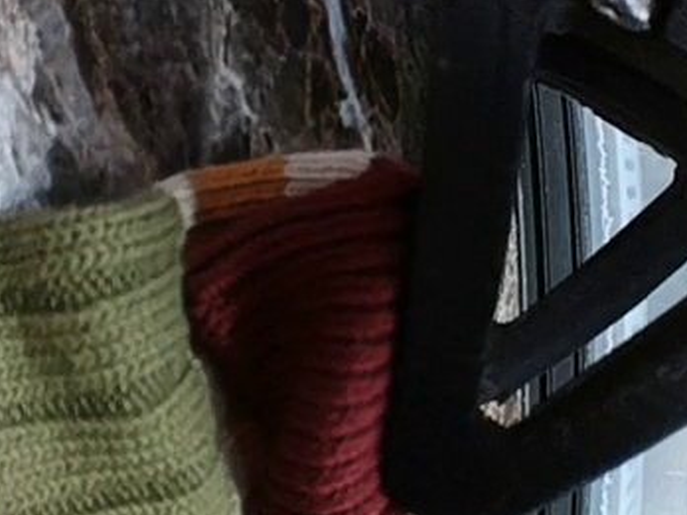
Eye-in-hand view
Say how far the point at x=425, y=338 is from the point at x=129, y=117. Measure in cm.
About 4.3 cm.
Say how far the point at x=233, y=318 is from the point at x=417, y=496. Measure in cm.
About 3.1 cm.
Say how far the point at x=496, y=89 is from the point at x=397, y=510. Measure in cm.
About 5.3 cm.
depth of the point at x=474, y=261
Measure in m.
About 0.069 m.
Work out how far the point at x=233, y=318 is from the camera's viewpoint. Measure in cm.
About 7.7 cm.
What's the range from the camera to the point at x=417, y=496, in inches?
About 3.2 in.
